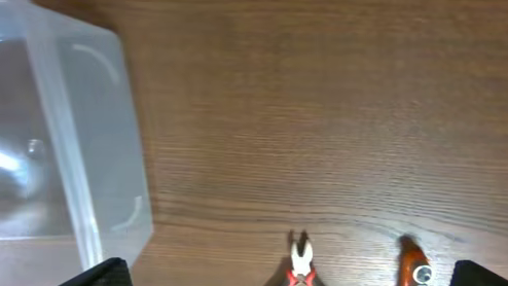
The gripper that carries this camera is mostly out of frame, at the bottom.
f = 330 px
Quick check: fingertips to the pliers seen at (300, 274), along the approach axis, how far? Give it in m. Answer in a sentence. In the pointing direction, the distance still to close between the jaws and the pliers seen at (300, 274) is 0.138m.
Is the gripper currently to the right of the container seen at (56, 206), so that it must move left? yes
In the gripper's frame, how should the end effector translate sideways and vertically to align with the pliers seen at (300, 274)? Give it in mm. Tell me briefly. Move the gripper 10mm to the right and 135mm down.
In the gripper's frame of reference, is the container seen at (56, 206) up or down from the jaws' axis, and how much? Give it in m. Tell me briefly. Go 0.082m down.
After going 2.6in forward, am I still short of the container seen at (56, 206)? yes
